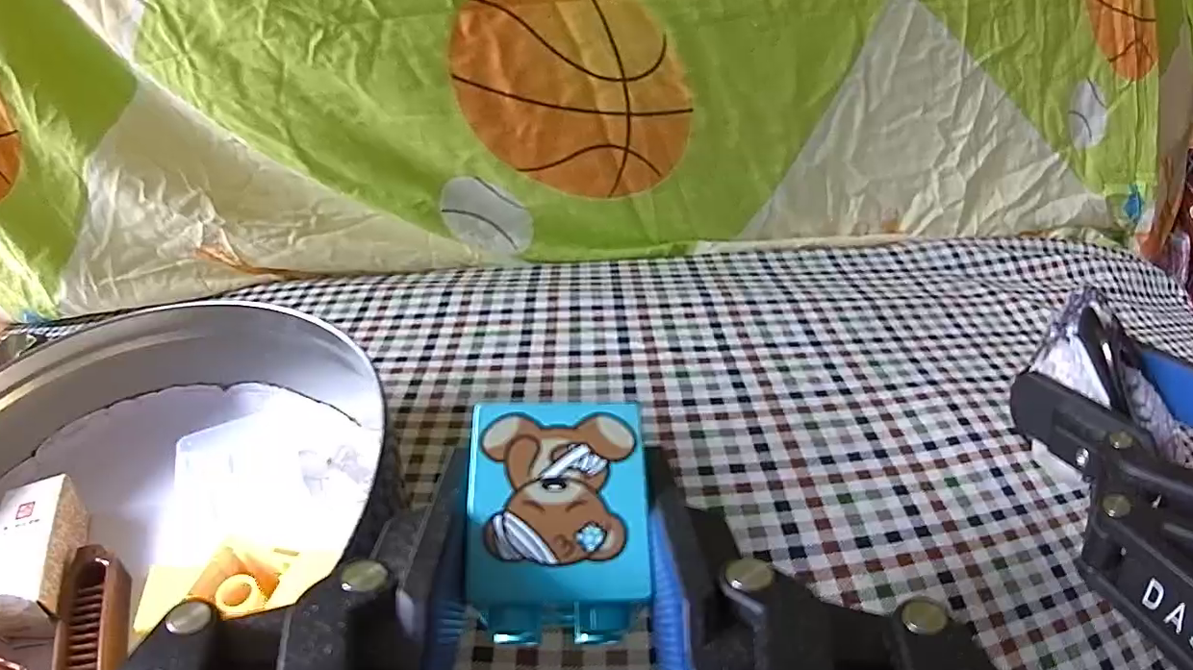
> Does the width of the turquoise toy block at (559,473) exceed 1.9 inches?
No.
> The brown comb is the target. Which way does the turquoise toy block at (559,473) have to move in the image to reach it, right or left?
Left.
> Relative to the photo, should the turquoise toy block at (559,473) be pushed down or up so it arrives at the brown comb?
Down.
